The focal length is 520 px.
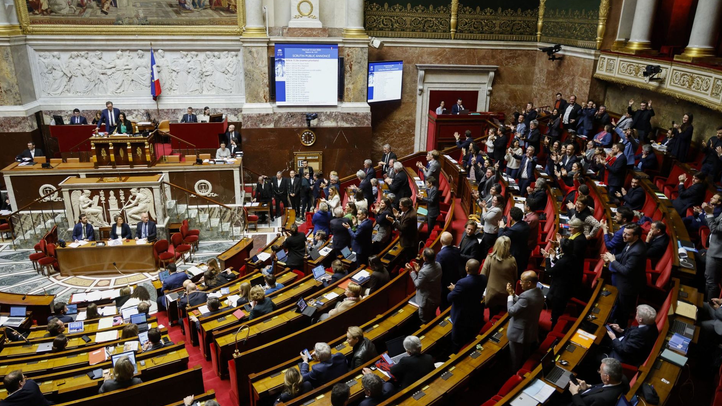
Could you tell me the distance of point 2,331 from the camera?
24.0ft

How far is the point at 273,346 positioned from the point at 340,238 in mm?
2905

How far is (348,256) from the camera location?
8.64 meters

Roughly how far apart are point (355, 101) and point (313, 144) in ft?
5.75

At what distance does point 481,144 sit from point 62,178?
10402 millimetres

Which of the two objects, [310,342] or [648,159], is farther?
[648,159]

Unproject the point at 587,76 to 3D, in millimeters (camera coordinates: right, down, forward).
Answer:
(5978, -3337, 13682)

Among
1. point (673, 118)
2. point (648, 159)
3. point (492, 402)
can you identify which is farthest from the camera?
point (673, 118)

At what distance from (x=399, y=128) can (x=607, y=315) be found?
12010 mm

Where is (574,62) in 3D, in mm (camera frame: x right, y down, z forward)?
(5912, -3892, 14339)

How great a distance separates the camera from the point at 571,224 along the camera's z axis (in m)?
6.08

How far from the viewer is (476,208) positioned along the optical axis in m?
9.08

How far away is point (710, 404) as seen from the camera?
4.46 meters

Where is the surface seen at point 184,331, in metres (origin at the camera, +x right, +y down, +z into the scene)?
(-2.77, 2.02, 8.15)

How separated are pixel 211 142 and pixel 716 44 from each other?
43.7 feet

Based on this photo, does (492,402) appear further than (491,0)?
No

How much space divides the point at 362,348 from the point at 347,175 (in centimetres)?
1048

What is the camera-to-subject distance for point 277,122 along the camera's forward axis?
14943mm

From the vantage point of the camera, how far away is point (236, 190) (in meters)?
13.3

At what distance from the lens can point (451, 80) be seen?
54.2ft

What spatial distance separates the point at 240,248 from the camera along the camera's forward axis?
10.4 m

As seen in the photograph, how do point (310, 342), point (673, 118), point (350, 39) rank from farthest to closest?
point (350, 39) > point (673, 118) > point (310, 342)

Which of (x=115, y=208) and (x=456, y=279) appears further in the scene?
(x=115, y=208)
